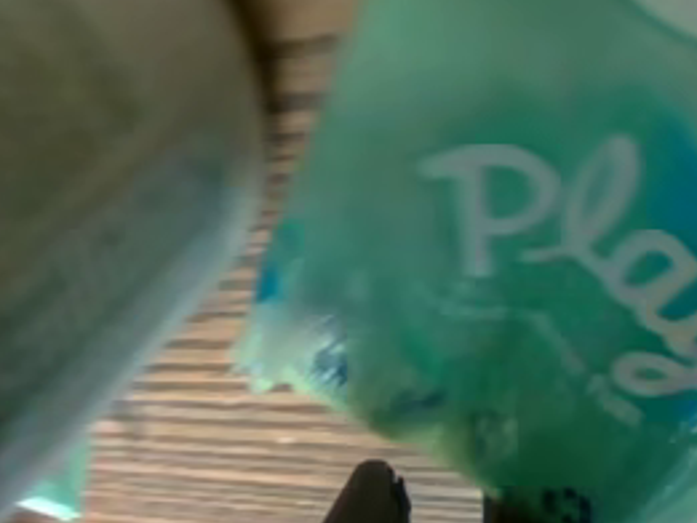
<question>What is the true 3D distance from point column 295, row 62 to point column 68, row 390? (Unit: cm) Format: JSON</question>
<answer>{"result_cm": 4.2}</answer>
<question>What is the true 3D distance from point column 148, row 494 to point column 158, row 52? (Unit: cm) Format: JSON</question>
<answer>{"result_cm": 10.1}</answer>
<question>What is the true 3D distance from point column 84, row 102 to point column 92, row 233? (Unit: cm) Format: JSON</question>
<answer>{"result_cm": 1.0}</answer>
<question>For this photo, is point column 295, row 62 or point column 92, row 233 closer to the camera? Format: JSON</question>
<answer>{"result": "point column 92, row 233"}</answer>
<question>What depth would a depth sensor at the camera report for point column 84, row 102? (Unit: cm) Format: JSON</question>
<answer>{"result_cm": 7.2}</answer>
